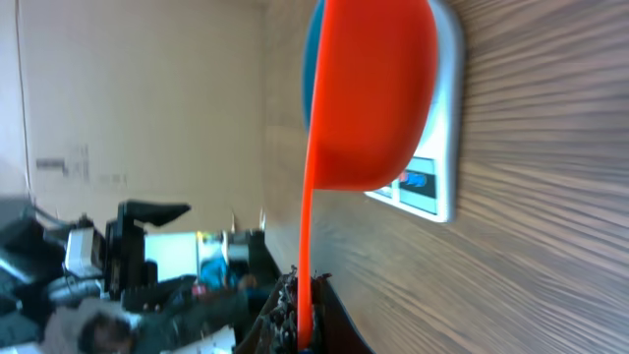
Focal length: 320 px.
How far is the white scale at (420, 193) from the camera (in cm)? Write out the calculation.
Physical size ≈ 17.1 cm
Opposite edges: (407, 210), (463, 42)
Size in pixels = √((463 − 407)² + (210 − 42)²) = 177 px
Distance from the camera = focal length × physical size / size in pixels = 320 × 17.1 / 177 = 30.9 cm
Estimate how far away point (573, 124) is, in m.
0.206
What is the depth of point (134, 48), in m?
0.913
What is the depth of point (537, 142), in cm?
22.8
